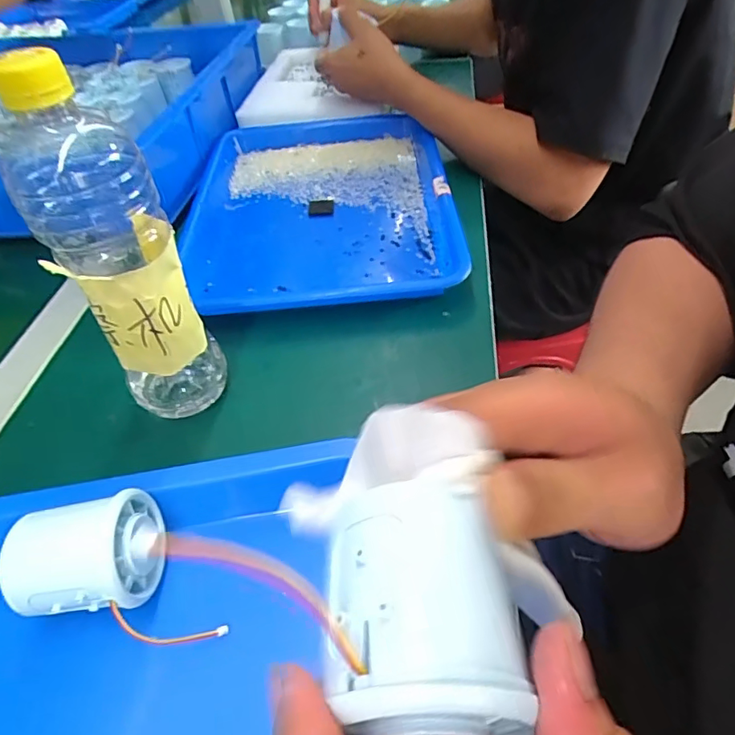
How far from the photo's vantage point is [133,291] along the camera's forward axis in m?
0.280

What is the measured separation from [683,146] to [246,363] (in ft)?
1.809

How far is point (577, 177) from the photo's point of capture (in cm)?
50.5

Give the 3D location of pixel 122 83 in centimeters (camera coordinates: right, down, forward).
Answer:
(-31.8, -36.9, 67.2)

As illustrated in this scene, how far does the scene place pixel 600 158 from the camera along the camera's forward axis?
494 mm

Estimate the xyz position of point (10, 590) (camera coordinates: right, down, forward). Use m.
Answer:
(-0.168, 0.105, 0.246)

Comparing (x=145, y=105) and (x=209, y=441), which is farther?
(x=145, y=105)

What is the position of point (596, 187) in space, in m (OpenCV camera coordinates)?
(0.234, -0.184, 0.523)

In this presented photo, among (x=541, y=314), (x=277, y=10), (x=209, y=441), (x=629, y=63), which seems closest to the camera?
(x=209, y=441)

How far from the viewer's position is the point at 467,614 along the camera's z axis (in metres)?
0.129

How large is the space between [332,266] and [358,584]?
0.363 metres

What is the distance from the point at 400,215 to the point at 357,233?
2.07 inches

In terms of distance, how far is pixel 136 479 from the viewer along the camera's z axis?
29.5 centimetres

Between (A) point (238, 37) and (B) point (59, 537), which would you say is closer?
(B) point (59, 537)

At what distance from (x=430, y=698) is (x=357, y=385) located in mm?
267

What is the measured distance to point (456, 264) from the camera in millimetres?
420

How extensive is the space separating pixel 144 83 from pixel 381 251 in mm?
441

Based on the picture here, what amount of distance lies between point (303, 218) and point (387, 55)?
230mm

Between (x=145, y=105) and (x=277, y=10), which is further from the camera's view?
(x=277, y=10)

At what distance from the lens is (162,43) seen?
0.695 m

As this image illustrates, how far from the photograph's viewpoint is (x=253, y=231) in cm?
51.0

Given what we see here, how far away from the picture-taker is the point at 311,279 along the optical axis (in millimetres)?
452

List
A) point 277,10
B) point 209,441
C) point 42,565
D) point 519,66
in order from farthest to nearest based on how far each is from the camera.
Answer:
point 277,10, point 519,66, point 209,441, point 42,565
